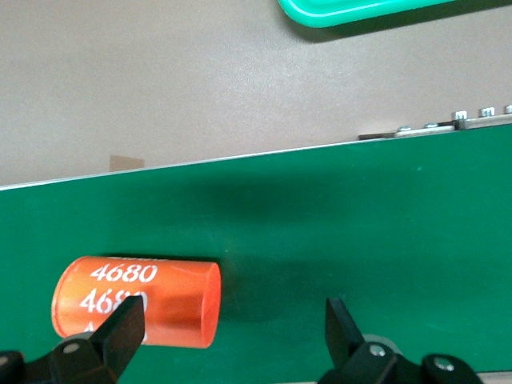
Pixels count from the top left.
(1) You're trying to reach the orange cylinder seen at (x=178, y=304). Move left or right?
(A) left
(B) right
Solution: A
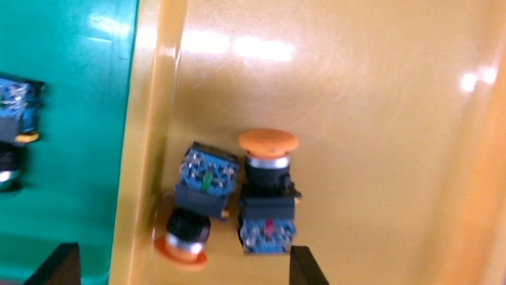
(2) You're trying to reach the yellow tray seen at (x=358, y=67). Move left or right?
(A) left
(B) right
Solution: B
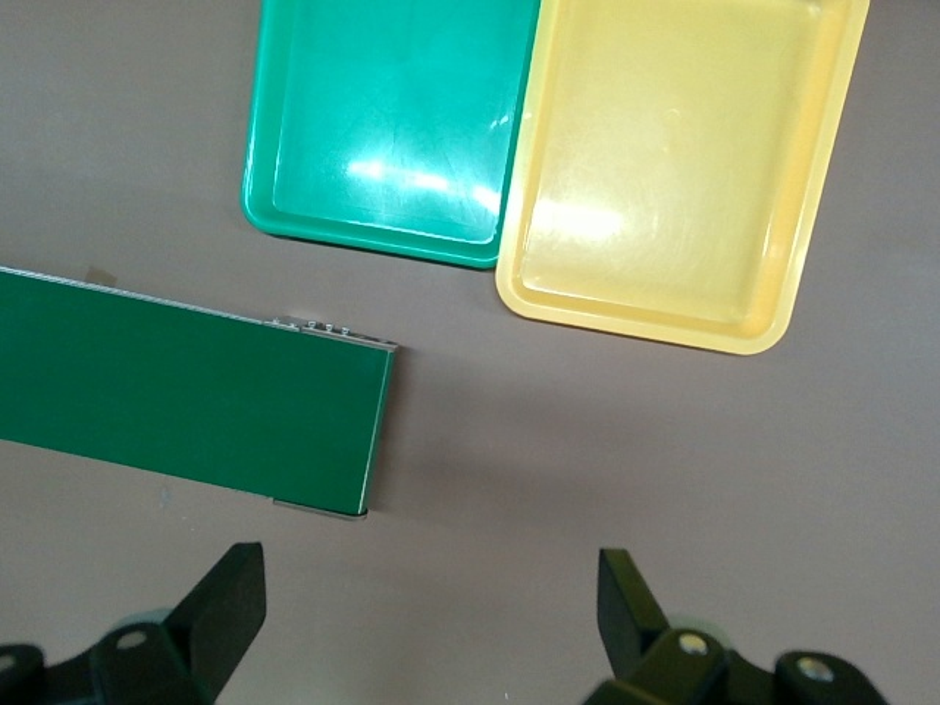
(3) You're trying to reach the long dark green conveyor belt seen at (x=191, y=391). Move left or right?
(A) right
(B) left
Solution: B
